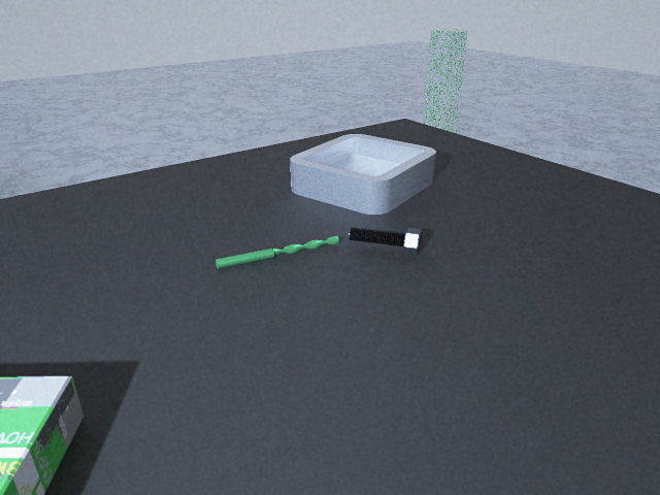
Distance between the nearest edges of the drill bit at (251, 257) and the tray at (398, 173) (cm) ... 4.5
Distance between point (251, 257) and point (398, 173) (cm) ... 11.7
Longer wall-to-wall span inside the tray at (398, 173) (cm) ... 6.9
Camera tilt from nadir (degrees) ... 62
